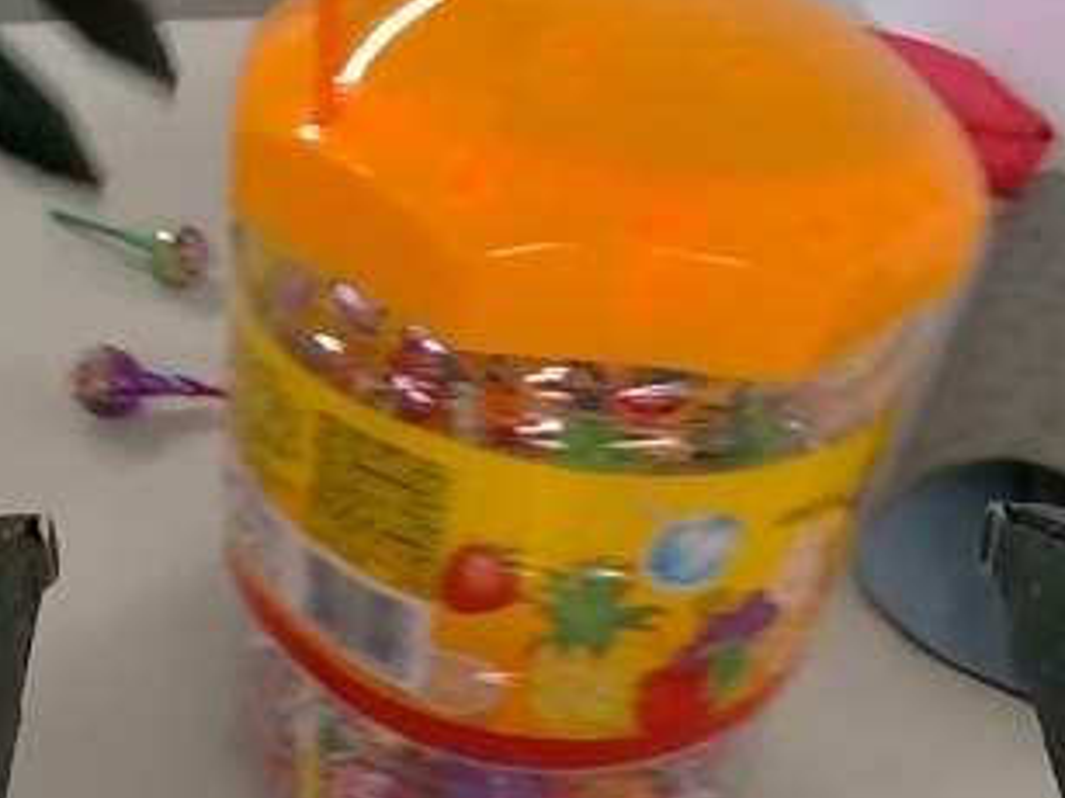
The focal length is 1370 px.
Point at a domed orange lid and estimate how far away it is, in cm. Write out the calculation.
Pixel: (612, 143)
Endpoints: (241, 108), (980, 185)
Size in pixels = sqrt((980 - 241)^2 + (185 - 108)^2) = 743 px
Real size ≈ 13.5 cm
Depth = focal length * real size / size in pixels = 1370 * 13.5 / 743 = 24.9 cm
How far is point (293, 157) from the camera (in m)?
0.240
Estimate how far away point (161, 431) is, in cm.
46.5
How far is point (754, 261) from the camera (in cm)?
22.1
